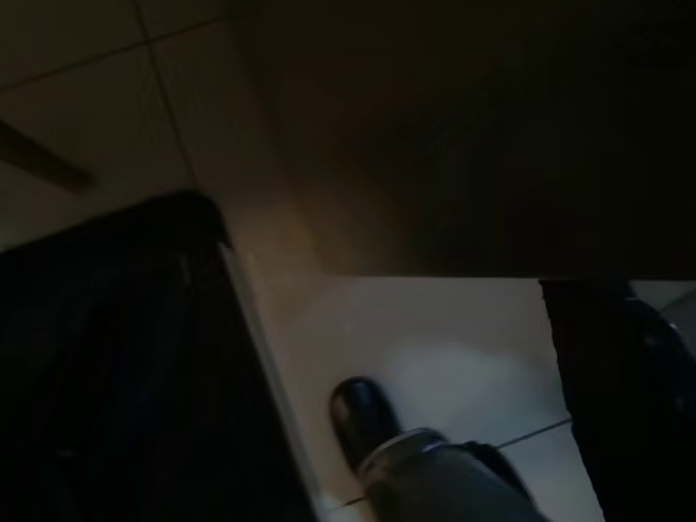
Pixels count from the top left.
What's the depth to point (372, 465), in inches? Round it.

15

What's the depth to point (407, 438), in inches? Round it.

15

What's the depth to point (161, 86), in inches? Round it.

26

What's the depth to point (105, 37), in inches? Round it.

25

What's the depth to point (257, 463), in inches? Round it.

25

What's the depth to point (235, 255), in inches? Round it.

26

